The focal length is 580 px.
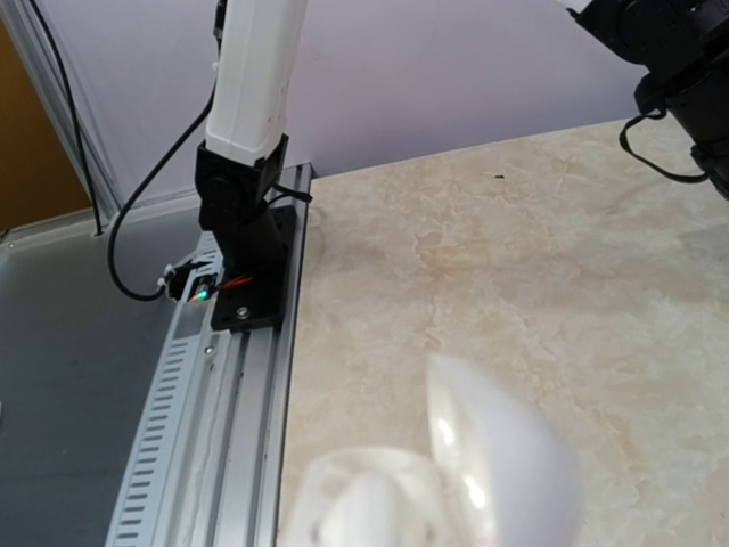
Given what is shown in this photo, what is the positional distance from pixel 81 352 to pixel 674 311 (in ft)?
1.81

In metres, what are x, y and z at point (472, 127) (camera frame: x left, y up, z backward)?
(-0.150, 0.194, -0.750)

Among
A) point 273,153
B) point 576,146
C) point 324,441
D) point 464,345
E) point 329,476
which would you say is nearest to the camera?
point 329,476

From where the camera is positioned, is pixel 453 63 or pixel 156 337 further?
pixel 453 63

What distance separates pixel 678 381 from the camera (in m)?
0.38

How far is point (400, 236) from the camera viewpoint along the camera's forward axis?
1.949 ft

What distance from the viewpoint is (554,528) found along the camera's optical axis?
12.53 inches

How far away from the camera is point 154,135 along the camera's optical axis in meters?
0.75

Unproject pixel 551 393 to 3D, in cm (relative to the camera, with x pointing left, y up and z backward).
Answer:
(-13.7, -8.5, -39.7)

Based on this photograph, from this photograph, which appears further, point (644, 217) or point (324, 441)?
point (644, 217)

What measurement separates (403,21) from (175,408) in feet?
1.66

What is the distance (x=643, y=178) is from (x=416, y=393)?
357mm

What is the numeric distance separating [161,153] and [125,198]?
9.6 centimetres

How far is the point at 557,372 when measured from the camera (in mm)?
411

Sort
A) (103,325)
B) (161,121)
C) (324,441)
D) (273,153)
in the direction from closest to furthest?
(324,441)
(273,153)
(103,325)
(161,121)

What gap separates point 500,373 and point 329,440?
13.5cm

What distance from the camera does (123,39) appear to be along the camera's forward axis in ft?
2.18

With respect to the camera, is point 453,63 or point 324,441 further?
point 453,63

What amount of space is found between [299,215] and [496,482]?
1.342 ft

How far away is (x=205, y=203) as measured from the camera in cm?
51.8

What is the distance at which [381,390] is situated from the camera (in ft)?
1.43

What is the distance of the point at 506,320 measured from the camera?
0.46m

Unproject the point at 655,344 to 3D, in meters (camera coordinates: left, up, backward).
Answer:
(-0.223, -0.053, -0.407)
